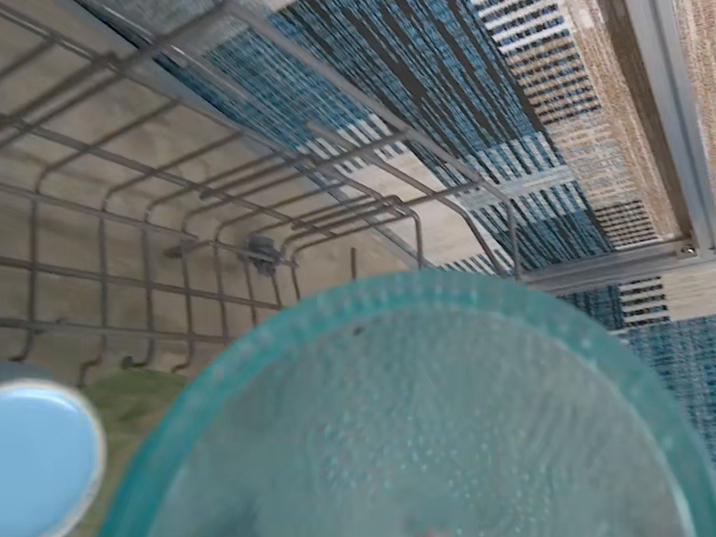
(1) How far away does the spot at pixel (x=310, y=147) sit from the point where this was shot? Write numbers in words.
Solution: six hundred eleven millimetres
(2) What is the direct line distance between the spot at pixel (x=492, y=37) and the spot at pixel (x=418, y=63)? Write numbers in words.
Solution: seventy-one millimetres
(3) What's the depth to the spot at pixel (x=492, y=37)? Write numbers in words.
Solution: four hundred fifty-one millimetres
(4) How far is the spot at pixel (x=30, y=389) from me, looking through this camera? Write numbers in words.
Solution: two hundred twenty-eight millimetres
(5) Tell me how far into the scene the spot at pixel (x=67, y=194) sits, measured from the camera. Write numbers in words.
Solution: four hundred six millimetres
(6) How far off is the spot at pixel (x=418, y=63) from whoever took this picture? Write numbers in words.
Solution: four hundred eighty-six millimetres
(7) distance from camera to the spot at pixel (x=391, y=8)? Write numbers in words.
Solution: four hundred thirty-eight millimetres
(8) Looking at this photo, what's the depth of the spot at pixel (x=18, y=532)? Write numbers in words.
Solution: two hundred twenty millimetres
